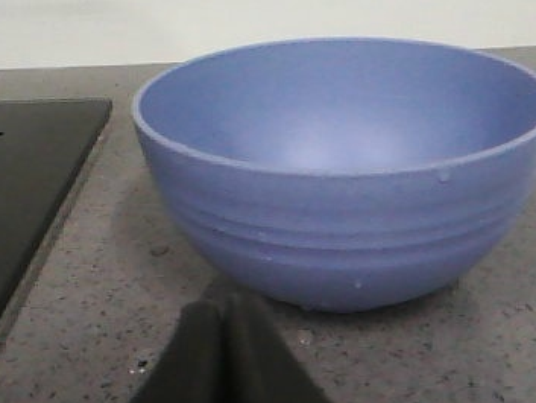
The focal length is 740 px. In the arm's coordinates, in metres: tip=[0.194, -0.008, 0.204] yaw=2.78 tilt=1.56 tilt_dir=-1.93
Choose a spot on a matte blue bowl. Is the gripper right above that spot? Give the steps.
Matte blue bowl: at (343, 174)
Going straight down, the gripper lands: below the picture
Offset right in the picture ≈ 0.031 m
Offset up in the picture ≈ 0.089 m
Picture right, in the arm's axes = (cos(yaw), sin(yaw)) = (cos(2.78), sin(2.78)) = (-0.935, 0.354)
Picture up, in the arm's axes = (-sin(yaw), cos(yaw)) = (-0.354, -0.935)
Move = offset right × picture right + offset up × picture up = 0.031 × (-0.935, 0.354) + 0.089 × (-0.354, -0.935) = (-0.060, -0.072) m
New position = tip + move = (0.194, -0.008) + (-0.060, -0.072) = (0.134, -0.080) m
Distance to move = √((-0.060)² + (-0.072)²) = 0.094 m
Lined up (within 0.02 m)? 0.094 ≥ 0.02, so no
